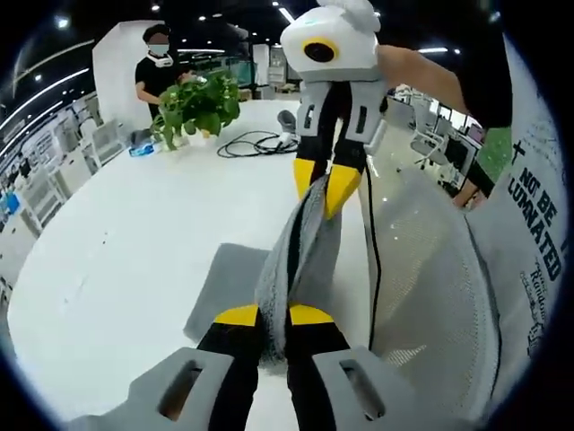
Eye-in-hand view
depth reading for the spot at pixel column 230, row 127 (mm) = 866
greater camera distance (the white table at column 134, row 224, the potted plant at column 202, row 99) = potted plant
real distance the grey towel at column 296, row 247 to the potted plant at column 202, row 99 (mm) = 636
